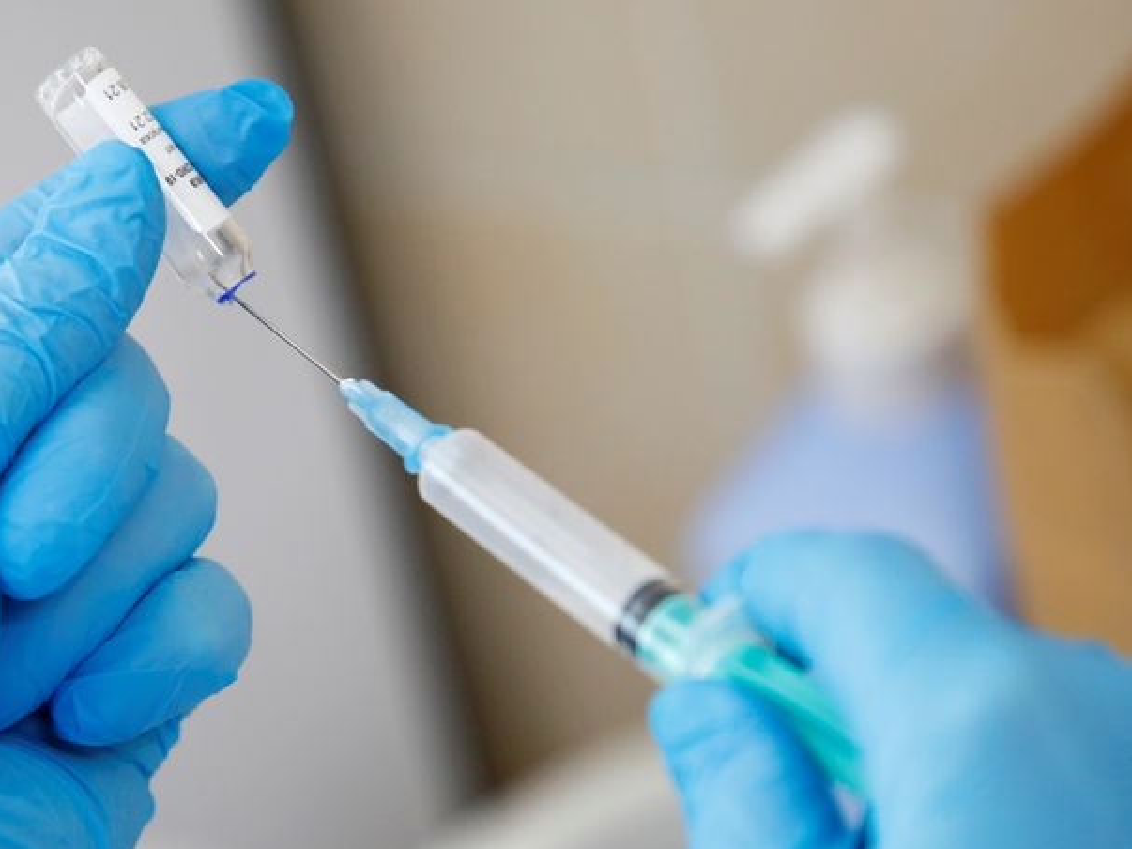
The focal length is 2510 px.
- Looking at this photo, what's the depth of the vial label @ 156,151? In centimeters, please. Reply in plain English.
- The camera is separated from the vial label @ 156,151 by 42.3cm.
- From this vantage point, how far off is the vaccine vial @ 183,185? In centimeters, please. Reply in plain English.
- Seen from the camera, the vaccine vial @ 183,185 lies at a depth of 42.4cm.
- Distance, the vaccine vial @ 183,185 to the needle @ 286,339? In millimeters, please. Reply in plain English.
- The actual distance between the vaccine vial @ 183,185 and the needle @ 286,339 is close to 31mm.
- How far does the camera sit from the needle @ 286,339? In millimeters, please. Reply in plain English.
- The needle @ 286,339 has a depth from the camera of 431mm.
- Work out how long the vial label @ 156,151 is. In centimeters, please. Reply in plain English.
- Measured end to end, the vial label @ 156,151 is approximately 3.3cm.
